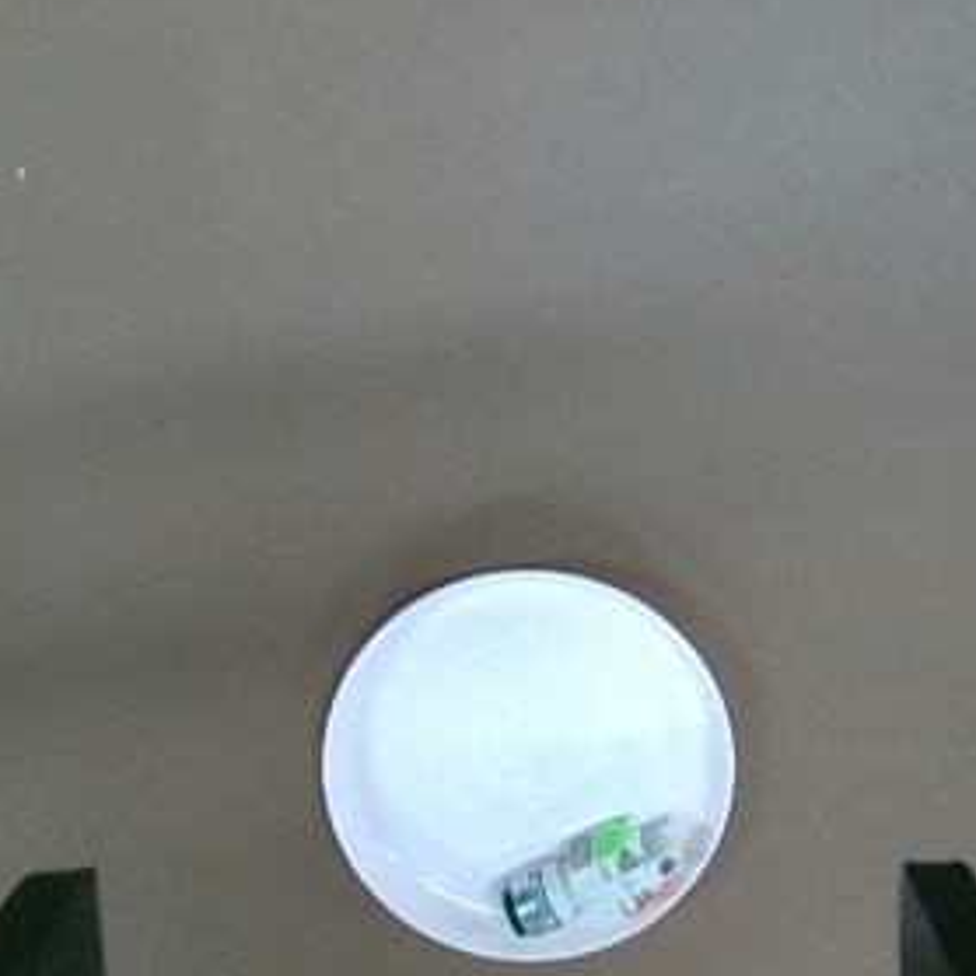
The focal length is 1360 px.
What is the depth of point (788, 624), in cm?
61.6
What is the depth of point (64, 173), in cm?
58.5
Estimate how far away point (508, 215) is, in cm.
59.0
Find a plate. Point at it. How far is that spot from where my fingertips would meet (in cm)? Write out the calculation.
Where the fingertips would meet: pixel (502, 890), depth ~ 16.4 cm
Plate: pixel (526, 708), depth ~ 61.5 cm
Forward = object depth - fingertip depth = 61.5 - 16.4 = 45.1 cm
Right of the fingertips ~ -1.9 cm
Down from the fingertips ~ 8.2 cm
Total distance = sqrt(forward**2 + right**2 + down**2) = sqrt(45.1**2 + (-1.9)**2 + 8.2**2) = 45.9 cm
